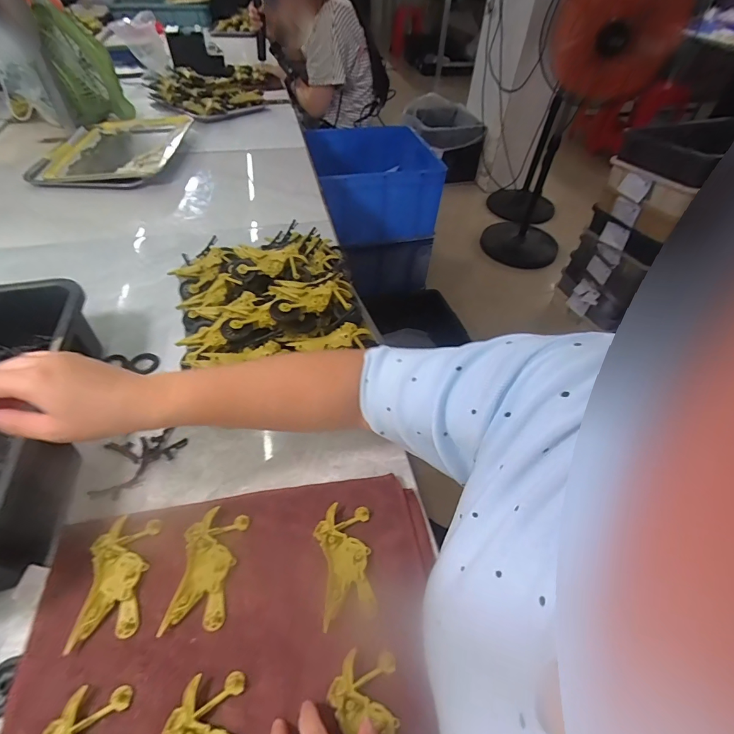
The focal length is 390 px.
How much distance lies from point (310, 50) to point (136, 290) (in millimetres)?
1251

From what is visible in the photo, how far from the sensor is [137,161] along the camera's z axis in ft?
3.069

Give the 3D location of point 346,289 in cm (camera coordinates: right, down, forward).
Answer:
(-2.9, -10.9, 55.2)

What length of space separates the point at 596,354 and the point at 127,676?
43.3 cm

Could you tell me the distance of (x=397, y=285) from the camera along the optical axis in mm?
1592

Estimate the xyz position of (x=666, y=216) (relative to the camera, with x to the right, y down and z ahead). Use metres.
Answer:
(0.984, -0.495, 1.291)

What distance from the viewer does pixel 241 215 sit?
840 millimetres

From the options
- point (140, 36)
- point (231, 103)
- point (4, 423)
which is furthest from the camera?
point (140, 36)

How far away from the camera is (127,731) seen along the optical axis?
0.295 metres

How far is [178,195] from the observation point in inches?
35.19

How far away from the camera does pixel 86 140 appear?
105.0 centimetres

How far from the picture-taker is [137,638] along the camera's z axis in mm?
333

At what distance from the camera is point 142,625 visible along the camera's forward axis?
340 mm

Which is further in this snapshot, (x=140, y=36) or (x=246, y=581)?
(x=140, y=36)

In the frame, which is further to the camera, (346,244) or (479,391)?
(346,244)

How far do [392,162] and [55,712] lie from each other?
1.663 m

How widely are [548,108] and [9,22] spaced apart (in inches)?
86.27

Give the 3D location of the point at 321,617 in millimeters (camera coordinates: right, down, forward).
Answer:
(-40, 221, 346)

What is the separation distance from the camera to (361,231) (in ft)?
4.504

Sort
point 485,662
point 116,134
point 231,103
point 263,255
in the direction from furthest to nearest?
point 231,103 > point 116,134 > point 263,255 > point 485,662

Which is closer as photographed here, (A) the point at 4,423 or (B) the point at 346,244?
(A) the point at 4,423

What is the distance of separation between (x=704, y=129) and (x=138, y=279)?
172.8 centimetres

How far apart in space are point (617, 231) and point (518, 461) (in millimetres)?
1606
